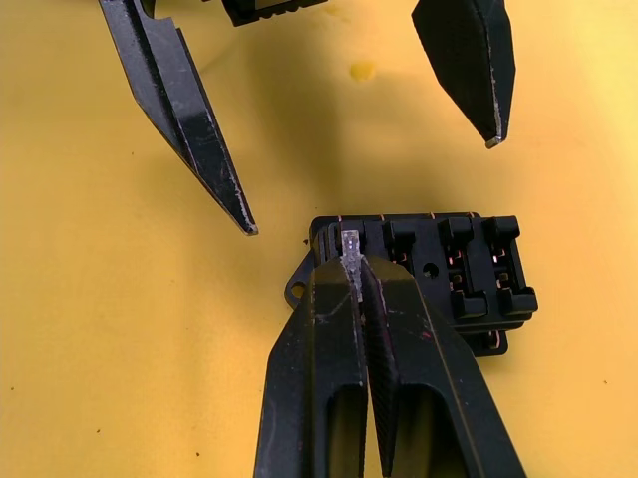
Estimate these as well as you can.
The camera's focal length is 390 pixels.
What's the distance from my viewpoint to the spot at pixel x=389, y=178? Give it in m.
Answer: 0.153 m
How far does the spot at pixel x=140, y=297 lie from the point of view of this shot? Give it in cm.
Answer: 12.7 cm
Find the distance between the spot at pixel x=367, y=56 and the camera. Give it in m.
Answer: 0.172 m
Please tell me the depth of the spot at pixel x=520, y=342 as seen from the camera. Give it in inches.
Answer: 5.5 in
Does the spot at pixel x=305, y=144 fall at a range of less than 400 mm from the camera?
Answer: yes
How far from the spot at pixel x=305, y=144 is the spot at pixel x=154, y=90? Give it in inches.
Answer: 2.8 in
